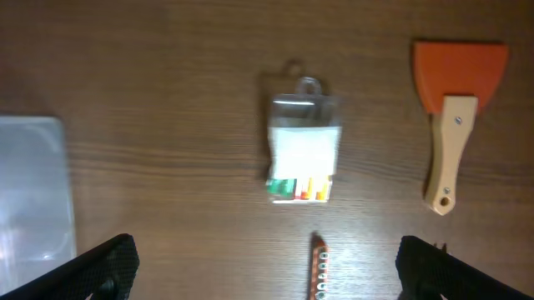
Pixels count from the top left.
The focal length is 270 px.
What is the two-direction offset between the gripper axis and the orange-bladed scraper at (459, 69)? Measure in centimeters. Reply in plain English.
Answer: In the gripper frame, pointing the fingers straight at the orange-bladed scraper at (459, 69) calls for a shift of 20.0 centimeters right and 3.1 centimeters up.
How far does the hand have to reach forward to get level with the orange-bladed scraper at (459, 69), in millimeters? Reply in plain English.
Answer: The fingertips would draw even with the orange-bladed scraper at (459, 69) after a forward move of 216 millimeters.
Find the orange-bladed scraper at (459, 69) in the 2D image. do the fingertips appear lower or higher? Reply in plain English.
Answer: In the 2D image, the fingertips appear lower than the orange-bladed scraper at (459, 69).
